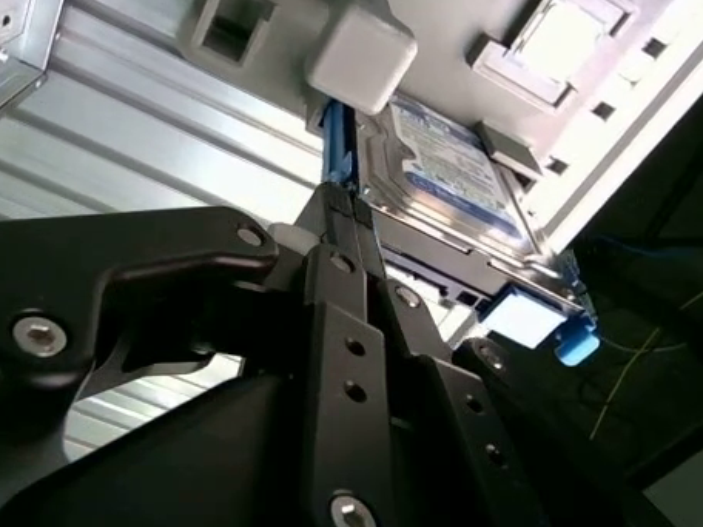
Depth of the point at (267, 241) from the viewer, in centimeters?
Close to 11.8 cm.
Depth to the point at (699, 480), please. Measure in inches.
Roughly 66.3 in from the viewpoint.
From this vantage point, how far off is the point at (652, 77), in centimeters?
Around 35.2 cm.
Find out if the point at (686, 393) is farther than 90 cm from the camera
Yes
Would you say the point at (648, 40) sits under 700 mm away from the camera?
Yes
